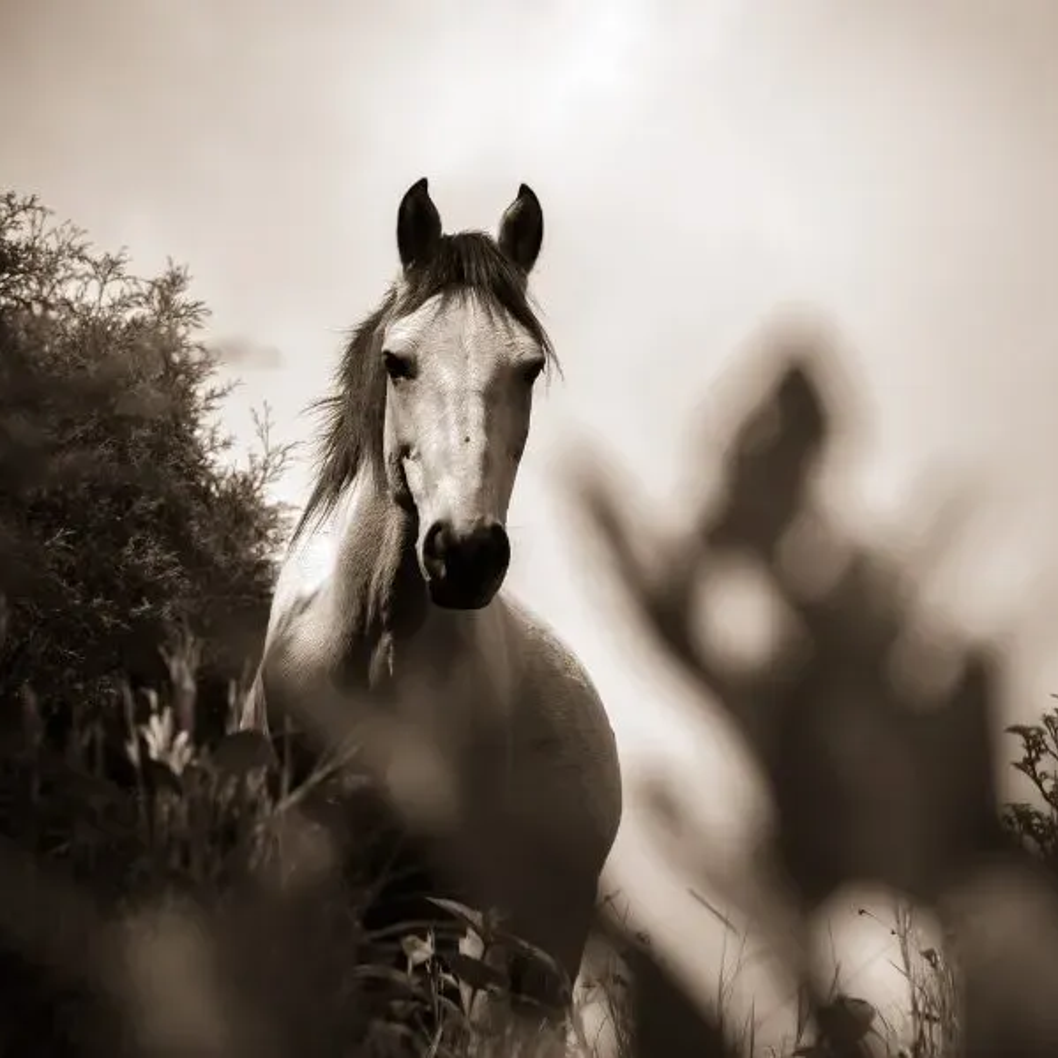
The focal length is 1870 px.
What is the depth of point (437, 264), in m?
3.366
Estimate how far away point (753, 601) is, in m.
1.549
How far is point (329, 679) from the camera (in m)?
3.245
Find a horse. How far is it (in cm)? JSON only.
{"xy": [449, 589], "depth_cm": 300.9}
